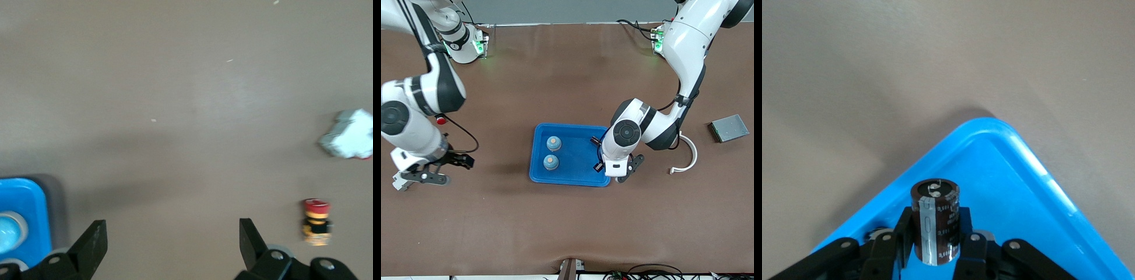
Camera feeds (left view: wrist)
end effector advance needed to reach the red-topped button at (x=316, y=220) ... 22 cm
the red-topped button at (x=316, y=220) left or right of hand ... Right
